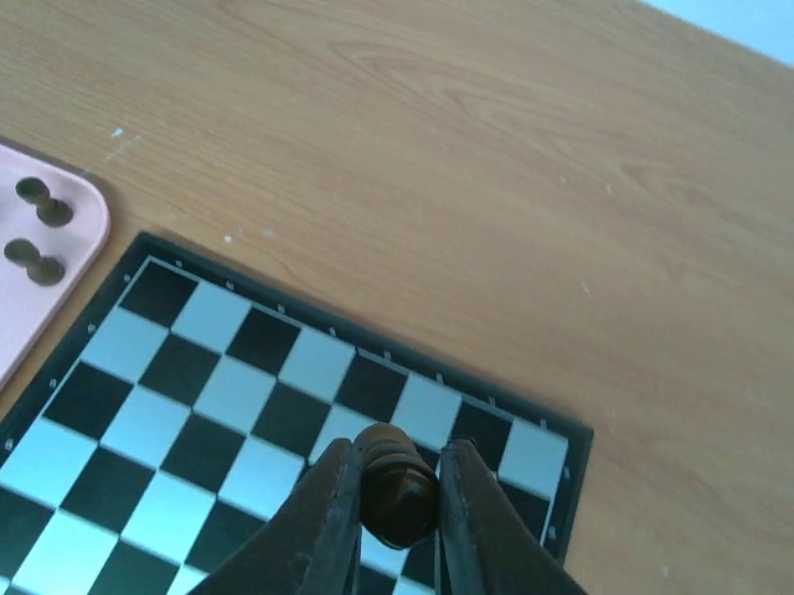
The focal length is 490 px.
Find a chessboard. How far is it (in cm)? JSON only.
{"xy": [196, 387], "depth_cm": 25.2}
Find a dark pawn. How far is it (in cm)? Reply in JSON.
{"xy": [53, 211], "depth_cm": 27.8}
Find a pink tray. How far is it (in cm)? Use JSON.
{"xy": [29, 304], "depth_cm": 26.3}
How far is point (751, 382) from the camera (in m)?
0.319
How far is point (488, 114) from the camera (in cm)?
36.6
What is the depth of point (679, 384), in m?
0.310
